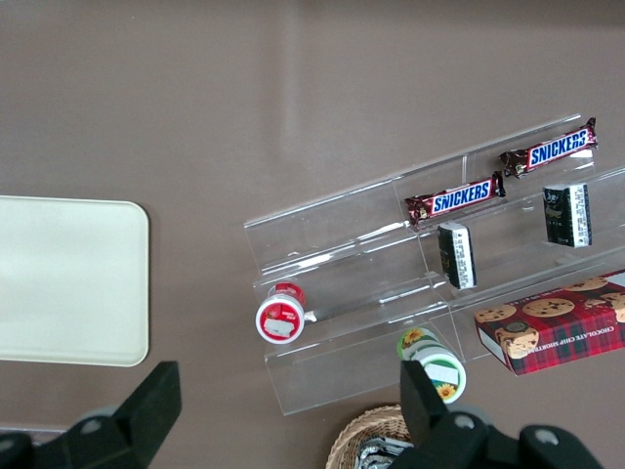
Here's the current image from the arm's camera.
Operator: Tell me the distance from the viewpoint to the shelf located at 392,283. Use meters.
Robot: It's 0.589 m away.
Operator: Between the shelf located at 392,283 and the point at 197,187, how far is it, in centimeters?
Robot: Straight line: 32.8 cm.
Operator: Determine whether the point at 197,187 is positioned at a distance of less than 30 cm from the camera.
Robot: no
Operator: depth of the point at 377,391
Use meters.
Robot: It's 0.608 m away.
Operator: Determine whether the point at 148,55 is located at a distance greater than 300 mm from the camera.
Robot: yes
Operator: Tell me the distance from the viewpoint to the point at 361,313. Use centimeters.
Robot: Depth: 58.8 cm.
